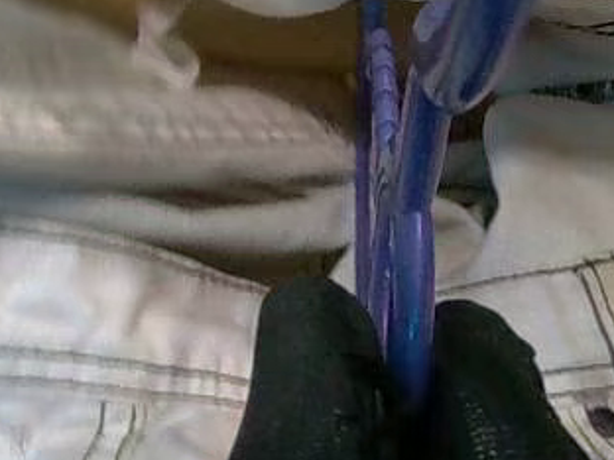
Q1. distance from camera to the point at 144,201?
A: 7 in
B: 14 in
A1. A

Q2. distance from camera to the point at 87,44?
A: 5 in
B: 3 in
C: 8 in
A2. C

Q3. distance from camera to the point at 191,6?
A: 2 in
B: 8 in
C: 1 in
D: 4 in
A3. B

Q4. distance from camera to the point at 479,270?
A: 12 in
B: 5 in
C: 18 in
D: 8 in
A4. D

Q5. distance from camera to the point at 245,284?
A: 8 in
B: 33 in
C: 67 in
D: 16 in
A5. A

